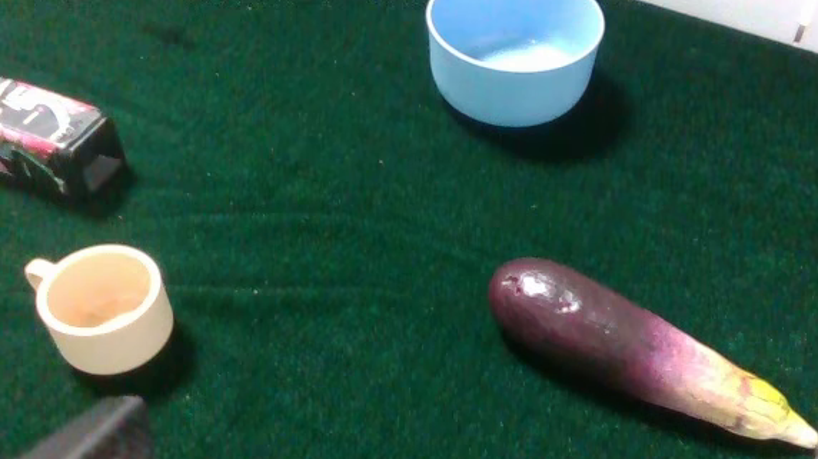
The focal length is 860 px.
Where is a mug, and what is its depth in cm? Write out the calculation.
Pixel: (103, 306)
Opposite edges: (85, 249), (123, 371)
Apparent size = sqrt((123 - 85)^2 + (371 - 249)^2) = 128 px
Physical size ≈ 6.4 cm
Depth = focal length * physical size / apparent size = 860 * 6.4 / 128 = 43.0 cm
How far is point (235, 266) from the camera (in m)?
0.482
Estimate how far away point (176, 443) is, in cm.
41.0
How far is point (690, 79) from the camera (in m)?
0.615
